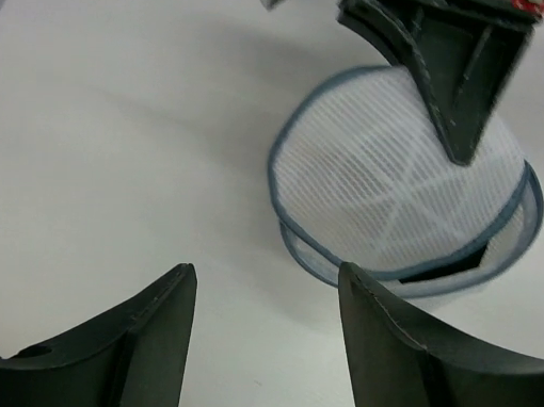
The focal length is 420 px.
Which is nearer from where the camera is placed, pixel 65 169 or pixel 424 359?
pixel 424 359

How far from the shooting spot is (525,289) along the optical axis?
0.384 metres

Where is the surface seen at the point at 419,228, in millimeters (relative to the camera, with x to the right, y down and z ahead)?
(98, 17, 277)

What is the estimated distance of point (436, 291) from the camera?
0.301 m

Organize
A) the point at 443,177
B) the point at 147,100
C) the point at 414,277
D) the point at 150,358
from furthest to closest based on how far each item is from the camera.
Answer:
the point at 147,100 > the point at 414,277 > the point at 443,177 > the point at 150,358

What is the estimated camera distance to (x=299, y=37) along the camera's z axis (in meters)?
0.442

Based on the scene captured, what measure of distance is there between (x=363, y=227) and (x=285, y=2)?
28.8 centimetres

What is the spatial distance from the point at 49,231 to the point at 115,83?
170 mm

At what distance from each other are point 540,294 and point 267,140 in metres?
0.296

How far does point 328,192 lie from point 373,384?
0.186 m

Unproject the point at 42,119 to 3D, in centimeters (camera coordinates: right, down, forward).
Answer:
(-24.5, -8.9, 44.0)

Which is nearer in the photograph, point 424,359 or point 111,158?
point 424,359

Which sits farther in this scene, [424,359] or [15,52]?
[15,52]

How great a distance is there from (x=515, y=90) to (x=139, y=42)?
0.391m

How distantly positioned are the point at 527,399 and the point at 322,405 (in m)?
0.367

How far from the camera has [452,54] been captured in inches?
9.48

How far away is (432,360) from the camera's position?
6.5 centimetres

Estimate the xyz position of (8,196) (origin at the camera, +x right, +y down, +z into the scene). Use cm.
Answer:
(-27.6, -0.7, 42.6)

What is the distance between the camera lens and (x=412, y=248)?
0.933ft

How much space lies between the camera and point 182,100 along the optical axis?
0.436 meters

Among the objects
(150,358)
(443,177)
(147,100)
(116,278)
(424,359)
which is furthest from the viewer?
(147,100)

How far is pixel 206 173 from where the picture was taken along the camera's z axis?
16.53 inches

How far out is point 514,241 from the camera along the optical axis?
0.925 feet
